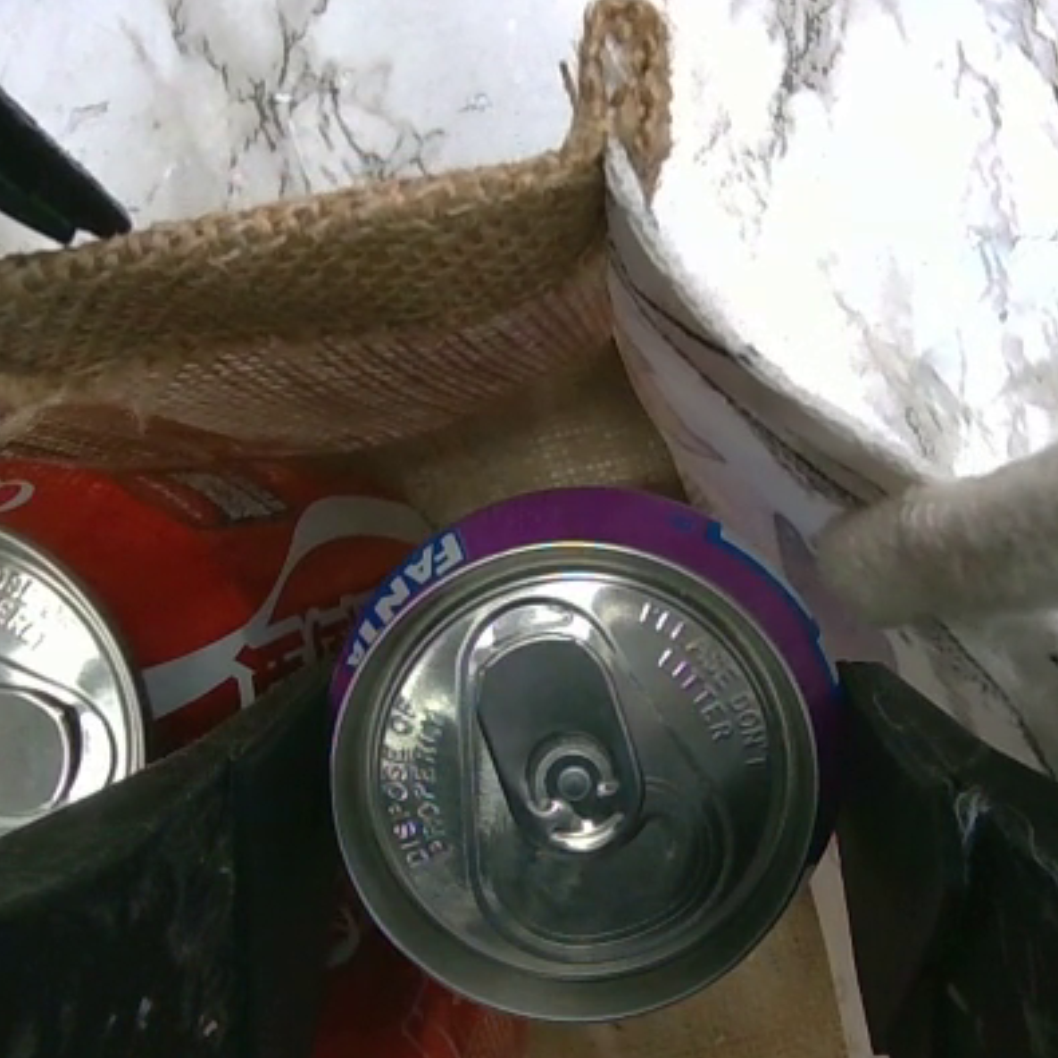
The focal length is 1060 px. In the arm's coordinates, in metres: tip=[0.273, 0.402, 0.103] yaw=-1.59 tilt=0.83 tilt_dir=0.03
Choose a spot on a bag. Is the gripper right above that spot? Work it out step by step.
Bag: pixel (317, 304)
Going straight down, the gripper lands at: (594, 678)
Gap right in the image ≈ -0.020 m
Gap up in the image ≈ 0.043 m
Image right, in the arm's axes = (cos(yaw), sin(yaw)) = (cos(-1.59), sin(-1.59)) = (-0.019, -1.000)
Image up, in the arm's axes = (-sin(yaw), cos(yaw)) = (1.000, -0.019)
Move = gap right * image right + gap up * image up = -0.020 * (-0.019, -1.000) + 0.043 * (1.000, -0.019) = (0.043, 0.019) m
Goal = tip + move = (0.273, 0.402) + (0.043, 0.019) = (0.316, 0.421) m
Length of the move = sqrt(0.043^2 + 0.019^2) = 0.047 m
Lined up (within 0.02 m)? 0.047 >= 0.02, so no
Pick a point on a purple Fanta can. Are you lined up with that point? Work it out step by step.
Purple Fanta can: pixel (577, 780)
Going straight down, the gripper lands at: (594, 678)
Gap right in the image ≈ 0.001 m
Gap up in the image ≈ -0.005 m
Image right, in the arm's axes = (cos(yaw), sin(yaw)) = (cos(-1.59), sin(-1.59)) = (-0.019, -1.000)
Image up, in the arm's axes = (-sin(yaw), cos(yaw)) = (1.000, -0.019)
Move = gap right * image right + gap up * image up = 0.001 * (-0.019, -1.000) + (-0.005) * (1.000, -0.019) = (-0.005, -0.001) m
Goal = tip + move = (0.273, 0.402) + (-0.005, -0.001) = (0.268, 0.401) m
Length of the move = sqrt((-0.005)^2 + (-0.001)^2) = 0.005 m
Lined up (within 0.02 m)? 0.005 < 0.02, so yes
